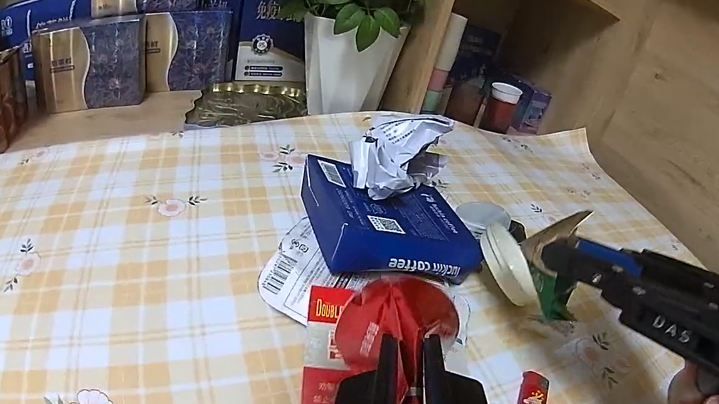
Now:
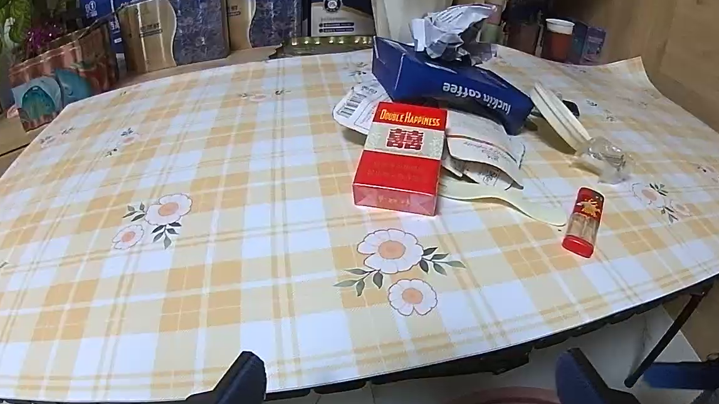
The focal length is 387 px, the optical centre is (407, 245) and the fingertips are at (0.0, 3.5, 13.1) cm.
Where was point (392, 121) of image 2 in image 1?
[330, 319]
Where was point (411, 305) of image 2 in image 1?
out of view
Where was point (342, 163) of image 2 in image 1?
[273, 353]
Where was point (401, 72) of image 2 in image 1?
[341, 243]
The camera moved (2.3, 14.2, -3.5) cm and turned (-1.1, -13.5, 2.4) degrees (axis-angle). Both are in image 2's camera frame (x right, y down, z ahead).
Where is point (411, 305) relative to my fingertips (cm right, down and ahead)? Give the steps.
Match in image 1: out of view, so can't triangulate
Depth ≈ 20.7 cm
Right of the camera = (x − centre x) × depth / focal length = (411 − 407) × 20.7 / 387 = 0.2 cm
Down from the camera = (y − centre y) × depth / focal length = (305 − 245) × 20.7 / 387 = 3.2 cm
From the fingertips = (right, down, depth) − fingertips = (0.2, 3.2, 20.7) − (0.0, 3.5, 13.1) = (0.2, -0.3, 7.6) cm
Between the fingers? no
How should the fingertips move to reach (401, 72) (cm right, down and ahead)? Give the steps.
Match in image 1: (341, 243)
Lens distortion: too large to triangulate
Depth ≈ 30.9 cm
Right of the camera ≈ -0.5 cm
Down from the camera ≈ -14.8 cm
From the fingertips = (right, down, depth) − fingertips = (-0.5, -14.8, 30.9) − (0.0, 3.5, 13.1) = (-0.5, -18.3, 17.8) cm
Between the fingers? no
